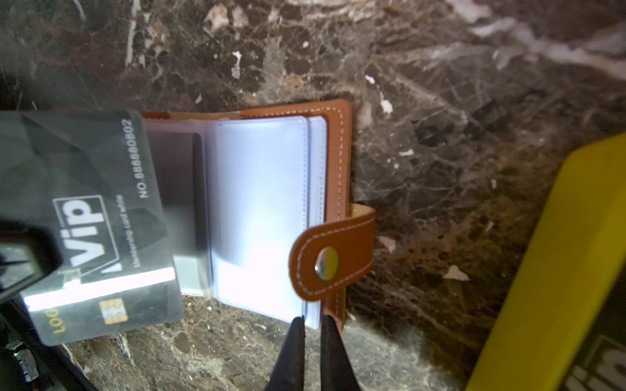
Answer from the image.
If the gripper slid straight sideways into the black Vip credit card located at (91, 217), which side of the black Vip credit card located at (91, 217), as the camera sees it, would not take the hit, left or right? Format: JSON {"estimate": "left"}
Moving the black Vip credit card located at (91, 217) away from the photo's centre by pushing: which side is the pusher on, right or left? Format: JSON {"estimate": "right"}
